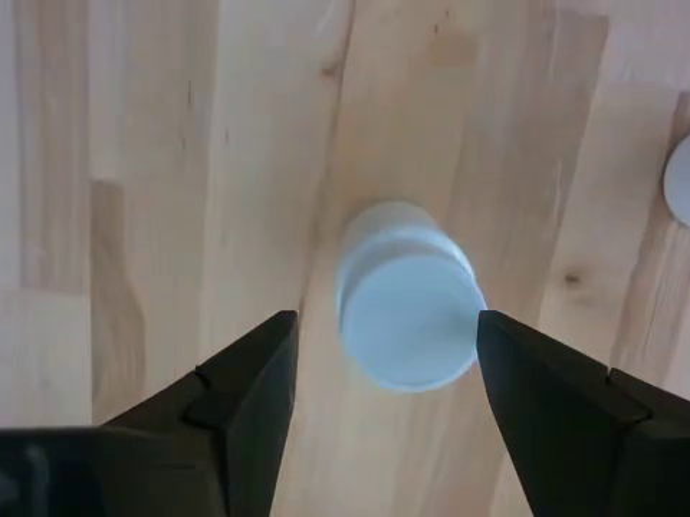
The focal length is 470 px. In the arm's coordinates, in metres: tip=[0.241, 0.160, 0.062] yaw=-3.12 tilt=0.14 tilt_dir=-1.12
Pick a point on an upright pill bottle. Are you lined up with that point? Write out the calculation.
Upright pill bottle: at (403, 296)
Going straight down, the gripper lands at: (398, 338)
Gap right in the image ≈ 0.000 m
Gap up in the image ≈ 0.011 m
Image right, in the arm's axes = (cos(yaw), sin(yaw)) = (cos(-3.12), sin(-3.12)) = (-1.000, -0.022)
Image up, in the arm's axes = (-sin(yaw), cos(yaw)) = (0.022, -1.000)
Move = gap right × image right + gap up × image up = 0.000 × (-1.000, -0.022) + 0.011 × (0.022, -1.000) = (0.000, -0.011) m
Target = tip + move = (0.241, 0.160) + (0.000, -0.011) = (0.241, 0.149) m
Distance to move = √(0.000² + (-0.011)²) = 0.011 m
Lined up (within 0.02 m)? 0.011 < 0.02, so yes
